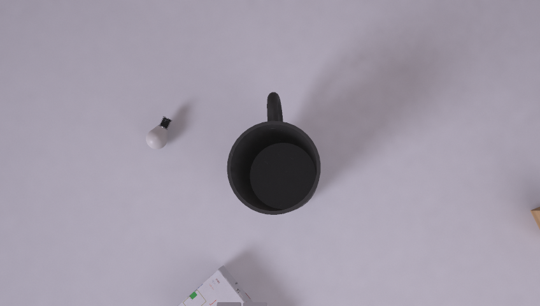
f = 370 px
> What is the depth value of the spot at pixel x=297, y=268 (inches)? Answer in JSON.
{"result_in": 15.4}
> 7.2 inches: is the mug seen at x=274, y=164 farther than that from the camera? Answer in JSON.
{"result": true}
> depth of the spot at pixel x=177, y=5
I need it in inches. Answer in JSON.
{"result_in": 17.5}
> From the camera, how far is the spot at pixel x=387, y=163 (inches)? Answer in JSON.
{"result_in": 15.5}
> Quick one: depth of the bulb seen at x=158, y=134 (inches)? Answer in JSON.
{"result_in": 15.9}
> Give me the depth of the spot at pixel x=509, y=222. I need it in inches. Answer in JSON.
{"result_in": 14.7}
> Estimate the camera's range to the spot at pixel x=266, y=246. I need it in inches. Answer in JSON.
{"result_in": 15.6}
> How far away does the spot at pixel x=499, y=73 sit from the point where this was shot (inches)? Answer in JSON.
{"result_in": 15.5}
